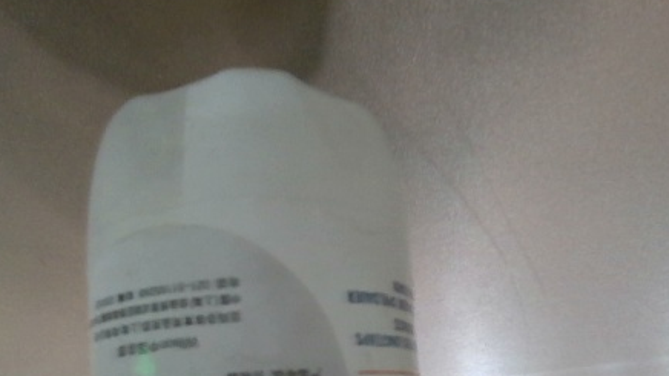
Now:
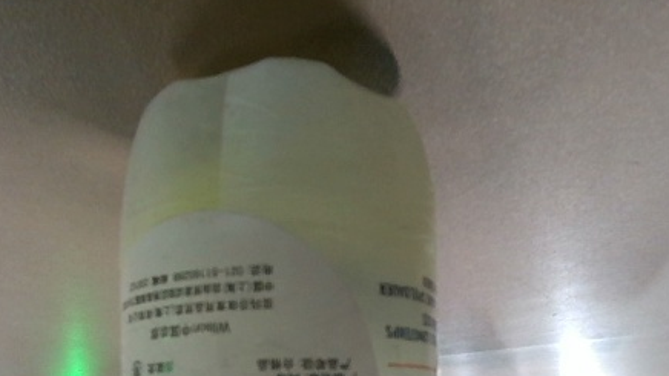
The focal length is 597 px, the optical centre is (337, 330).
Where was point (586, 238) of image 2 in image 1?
hidden
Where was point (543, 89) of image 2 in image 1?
[207, 25]
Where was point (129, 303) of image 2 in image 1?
moved
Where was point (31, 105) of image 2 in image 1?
out of view
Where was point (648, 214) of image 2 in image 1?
[406, 211]
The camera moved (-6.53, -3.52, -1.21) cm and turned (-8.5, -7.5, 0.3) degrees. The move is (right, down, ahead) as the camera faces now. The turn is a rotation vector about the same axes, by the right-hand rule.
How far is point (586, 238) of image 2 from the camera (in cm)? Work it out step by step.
In image 1: hidden, so can't triangulate
Estimated depth ~ 25.6 cm
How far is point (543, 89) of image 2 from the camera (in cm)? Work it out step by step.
In image 1: (207, 25)
Lens distortion: small
With the camera's turn undone = (207, 25) rotated by (8.5, 7.5, -0.3) degrees = (277, -88)
Disparity in x = 277 - 543 = -266 px
Pixels from centre = 277 - 337 = -60 px
Depth = (focal length * move right - pixels from centre * move ahead) / disparity = (597 * (-6.53) - (-60) * (-1.21)) / (-266) = (-3898.41 - 72.6) / (-266) = -3971.01 / (-266) = 14.9 cm
